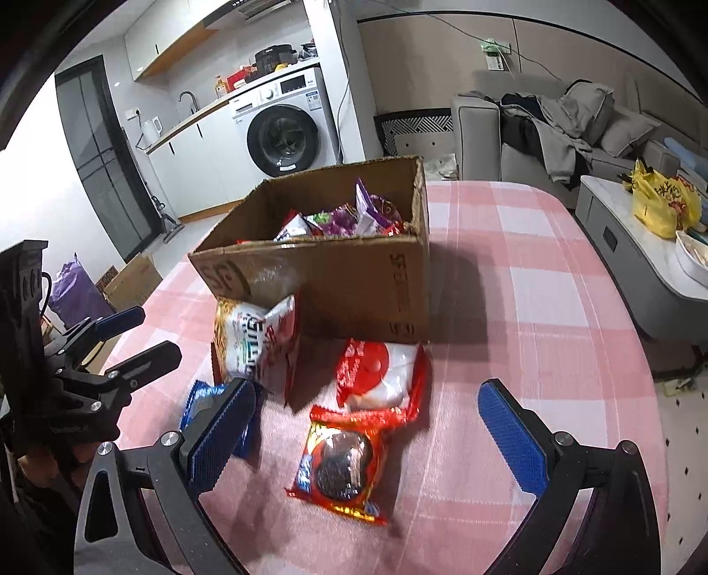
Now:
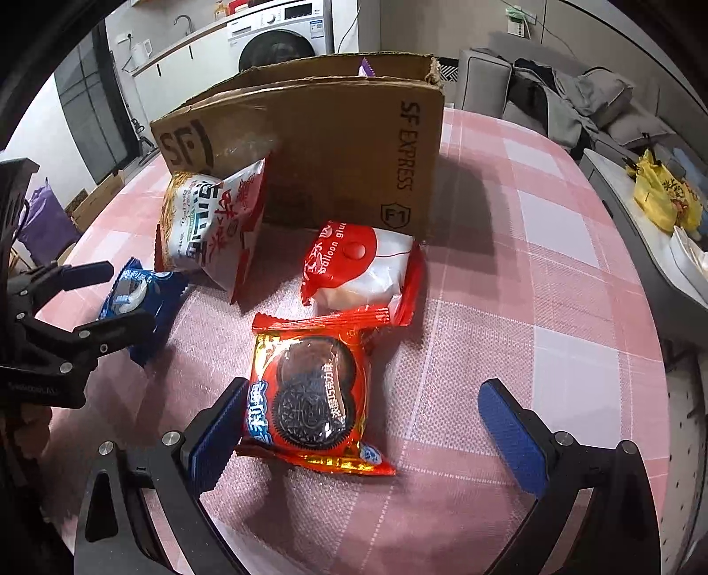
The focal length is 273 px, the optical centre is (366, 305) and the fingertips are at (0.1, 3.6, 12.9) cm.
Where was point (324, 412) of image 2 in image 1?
[347, 479]
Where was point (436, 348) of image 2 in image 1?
[440, 430]
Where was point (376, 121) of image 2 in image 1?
[374, 269]
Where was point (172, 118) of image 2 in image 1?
[209, 256]
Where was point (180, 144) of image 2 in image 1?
[219, 276]
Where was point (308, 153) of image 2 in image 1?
[327, 289]
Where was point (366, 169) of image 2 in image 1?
[373, 300]
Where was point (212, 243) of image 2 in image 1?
[264, 364]
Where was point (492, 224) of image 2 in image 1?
[486, 312]
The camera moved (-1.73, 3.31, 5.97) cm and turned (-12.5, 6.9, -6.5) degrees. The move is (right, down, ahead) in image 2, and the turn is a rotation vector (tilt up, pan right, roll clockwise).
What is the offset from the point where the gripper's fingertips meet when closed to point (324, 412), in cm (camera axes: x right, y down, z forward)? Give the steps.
Same point in image 1: (347, 479)
Lens distortion: too large to triangulate
Estimated depth ≈ 10.8 cm
Right of the camera ≈ -1.8 cm
Down from the camera ≈ 4.5 cm
From the fingertips = (right, down, depth) - fingertips = (-1.8, 4.5, 10.8) - (0.1, 3.6, 12.9) = (-1.9, 0.9, -2.1) cm
Would the fingertips close on that exact spot? yes
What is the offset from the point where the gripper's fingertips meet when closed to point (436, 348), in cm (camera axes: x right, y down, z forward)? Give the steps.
Same point in image 1: (440, 430)
Lens distortion: too large to triangulate
Estimated depth ≈ 15.9 cm
Right of the camera ≈ 4.2 cm
Down from the camera ≈ 2.6 cm
From the fingertips = (right, down, depth) - fingertips = (4.2, 2.6, 15.9) - (0.1, 3.6, 12.9) = (4.1, -1.0, 3.0) cm
Would the fingertips close on that exact spot? no
